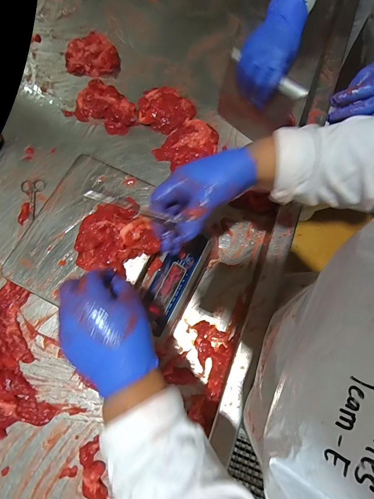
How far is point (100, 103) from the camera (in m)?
0.610
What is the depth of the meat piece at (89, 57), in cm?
67.4
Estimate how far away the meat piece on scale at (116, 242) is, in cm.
40.5
